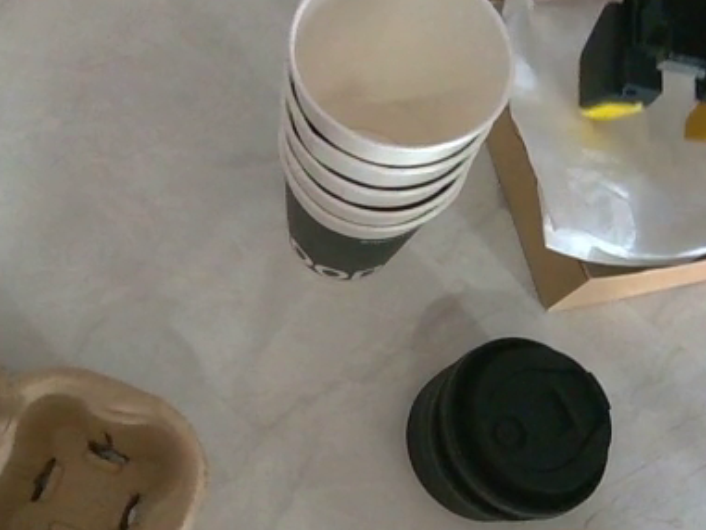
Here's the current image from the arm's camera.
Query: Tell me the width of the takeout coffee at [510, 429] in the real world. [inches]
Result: about 4.0 in
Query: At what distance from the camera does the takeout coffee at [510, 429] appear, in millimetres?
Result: about 343 mm
